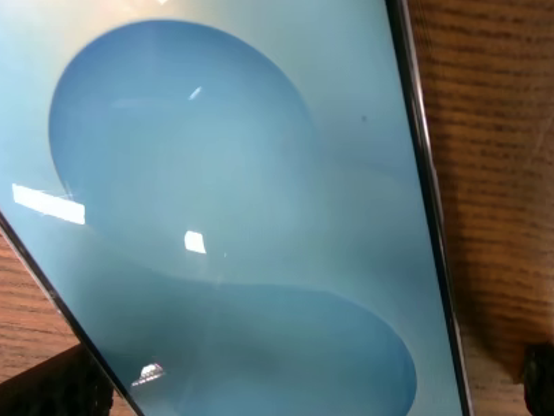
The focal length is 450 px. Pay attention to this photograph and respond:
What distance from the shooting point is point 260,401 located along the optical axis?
0.101 m

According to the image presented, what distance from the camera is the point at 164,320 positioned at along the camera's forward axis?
0.304 ft

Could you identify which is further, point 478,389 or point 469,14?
point 478,389

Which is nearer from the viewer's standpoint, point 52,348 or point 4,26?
point 4,26

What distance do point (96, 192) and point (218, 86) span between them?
29 millimetres

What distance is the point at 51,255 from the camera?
0.088m

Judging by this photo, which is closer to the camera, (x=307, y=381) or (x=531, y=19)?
(x=531, y=19)

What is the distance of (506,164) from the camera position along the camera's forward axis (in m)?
0.071

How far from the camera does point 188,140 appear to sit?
0.246 feet

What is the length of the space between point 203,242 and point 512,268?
0.193 feet

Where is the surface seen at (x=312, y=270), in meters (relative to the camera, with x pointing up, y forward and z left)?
(-0.012, 0.084, -0.007)

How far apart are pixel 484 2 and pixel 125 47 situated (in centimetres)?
5.3

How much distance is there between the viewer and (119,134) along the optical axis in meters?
0.076

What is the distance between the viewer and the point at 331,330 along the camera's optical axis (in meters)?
0.090

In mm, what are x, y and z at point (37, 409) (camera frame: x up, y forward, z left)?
(-33, 77, 39)

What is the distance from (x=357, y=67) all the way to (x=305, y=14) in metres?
0.011

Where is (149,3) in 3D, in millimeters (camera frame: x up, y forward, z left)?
(29, 66, 18)

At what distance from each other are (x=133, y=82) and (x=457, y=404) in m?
0.095

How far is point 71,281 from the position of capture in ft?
0.297

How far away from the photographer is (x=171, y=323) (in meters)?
0.093

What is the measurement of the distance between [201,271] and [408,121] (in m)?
0.047
